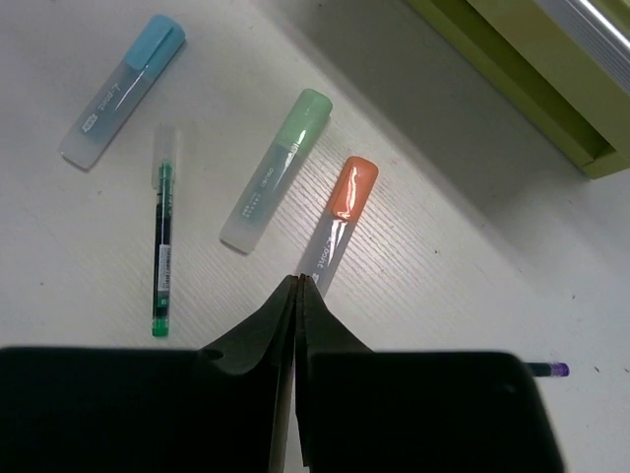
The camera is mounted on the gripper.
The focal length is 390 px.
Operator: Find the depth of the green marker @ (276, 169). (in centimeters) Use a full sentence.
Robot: From the viewpoint of this photo, the green marker @ (276, 169) is 25.1 cm away.
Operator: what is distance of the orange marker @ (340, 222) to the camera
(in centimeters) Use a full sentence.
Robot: The orange marker @ (340, 222) is at a depth of 25.1 cm.
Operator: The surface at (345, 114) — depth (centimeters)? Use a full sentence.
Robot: The surface at (345, 114) has a depth from the camera of 27.4 cm.
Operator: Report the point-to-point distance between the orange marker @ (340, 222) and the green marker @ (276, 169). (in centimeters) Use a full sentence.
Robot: A straight line from the orange marker @ (340, 222) to the green marker @ (276, 169) would be 5.4 cm long.
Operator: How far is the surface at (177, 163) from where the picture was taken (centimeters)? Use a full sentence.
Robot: The scene depth at the surface at (177, 163) is 26.4 cm.
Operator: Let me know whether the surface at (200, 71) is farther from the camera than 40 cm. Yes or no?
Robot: no
